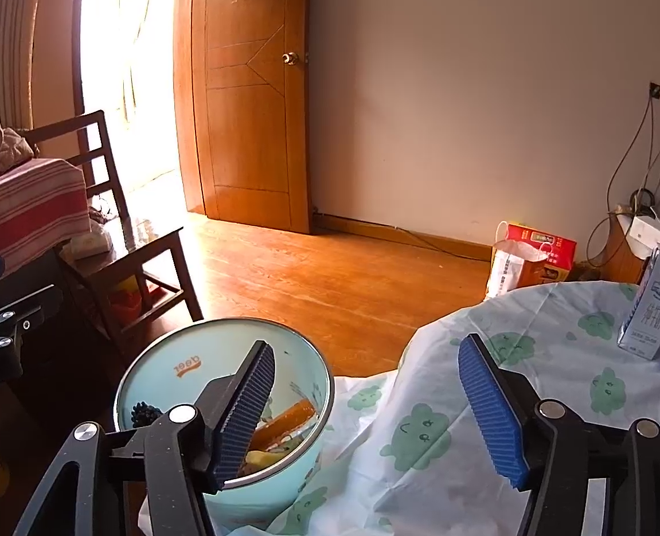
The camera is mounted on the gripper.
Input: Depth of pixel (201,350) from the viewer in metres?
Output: Close to 0.41m.
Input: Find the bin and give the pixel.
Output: (184,354)
